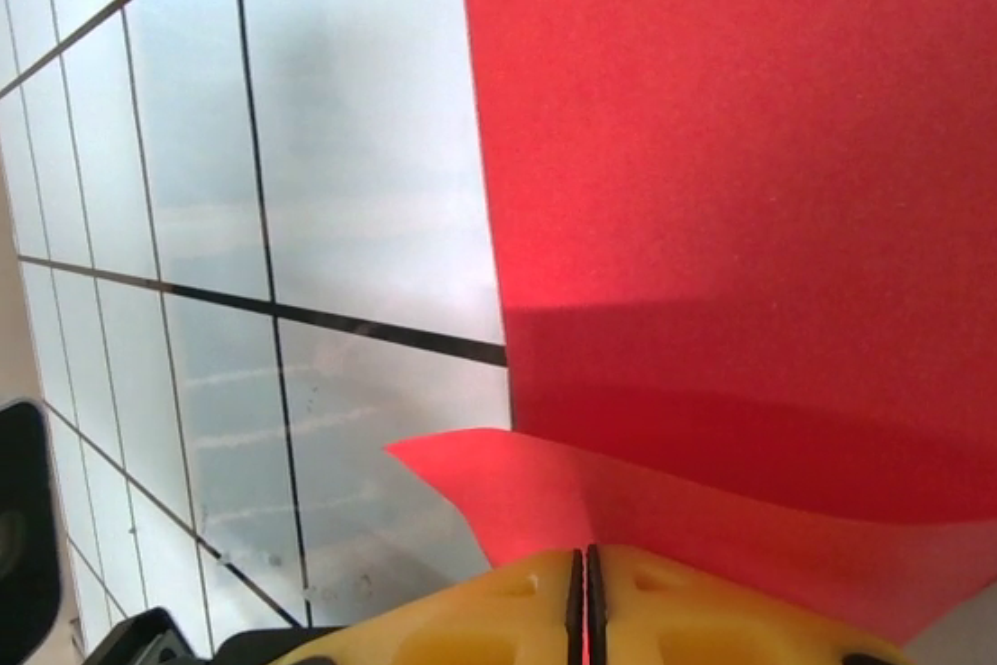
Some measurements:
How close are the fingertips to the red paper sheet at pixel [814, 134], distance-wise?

2.5 in

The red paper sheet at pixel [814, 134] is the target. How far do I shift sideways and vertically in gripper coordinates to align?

1.0 in to the right, 2.2 in up

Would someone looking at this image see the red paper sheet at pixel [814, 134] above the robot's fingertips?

yes

